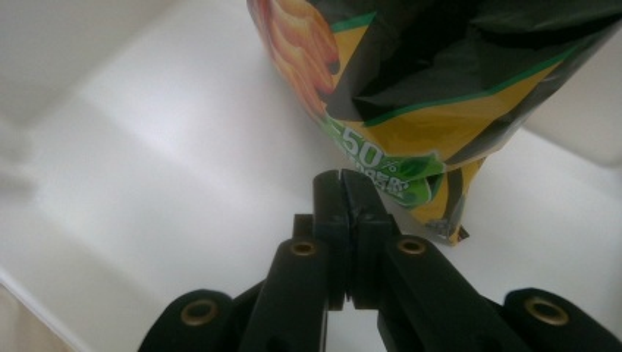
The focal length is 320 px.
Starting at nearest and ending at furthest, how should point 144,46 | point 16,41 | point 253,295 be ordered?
point 253,295, point 16,41, point 144,46

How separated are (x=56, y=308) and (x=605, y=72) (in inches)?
9.69

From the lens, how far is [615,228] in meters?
0.15

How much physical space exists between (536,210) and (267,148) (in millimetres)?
136

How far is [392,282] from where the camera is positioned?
0.219ft

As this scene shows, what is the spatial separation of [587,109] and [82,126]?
0.25 metres

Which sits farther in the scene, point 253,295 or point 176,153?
point 176,153

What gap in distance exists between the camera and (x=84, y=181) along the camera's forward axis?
0.15m

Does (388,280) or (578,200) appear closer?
(388,280)

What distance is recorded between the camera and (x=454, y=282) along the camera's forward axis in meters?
0.06

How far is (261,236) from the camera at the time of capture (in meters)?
0.15

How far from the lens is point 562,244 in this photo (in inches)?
5.82

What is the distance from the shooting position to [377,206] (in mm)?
85

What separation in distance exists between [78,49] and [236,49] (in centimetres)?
8.2

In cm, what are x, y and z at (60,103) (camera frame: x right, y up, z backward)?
(-13.4, 3.9, -17.0)

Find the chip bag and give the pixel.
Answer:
[410,88]

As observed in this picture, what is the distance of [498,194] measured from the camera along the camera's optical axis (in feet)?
0.52

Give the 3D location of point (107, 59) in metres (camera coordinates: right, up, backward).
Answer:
(-0.116, 0.067, -0.181)
